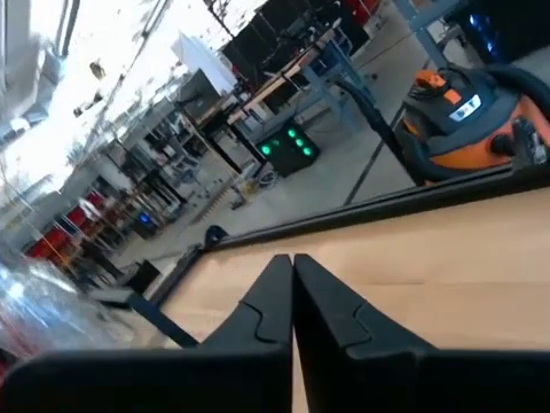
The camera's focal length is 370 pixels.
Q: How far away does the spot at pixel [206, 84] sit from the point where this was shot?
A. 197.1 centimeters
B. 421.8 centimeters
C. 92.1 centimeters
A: B
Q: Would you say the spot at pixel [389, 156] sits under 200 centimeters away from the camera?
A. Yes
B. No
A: B
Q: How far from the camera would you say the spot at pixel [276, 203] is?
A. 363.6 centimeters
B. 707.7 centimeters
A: A
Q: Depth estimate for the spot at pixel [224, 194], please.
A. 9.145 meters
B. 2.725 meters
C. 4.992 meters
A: C
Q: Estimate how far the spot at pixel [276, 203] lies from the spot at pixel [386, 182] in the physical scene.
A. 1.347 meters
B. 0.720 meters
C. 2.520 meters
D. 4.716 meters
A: A
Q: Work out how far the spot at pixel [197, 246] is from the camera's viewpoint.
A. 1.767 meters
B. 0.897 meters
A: B
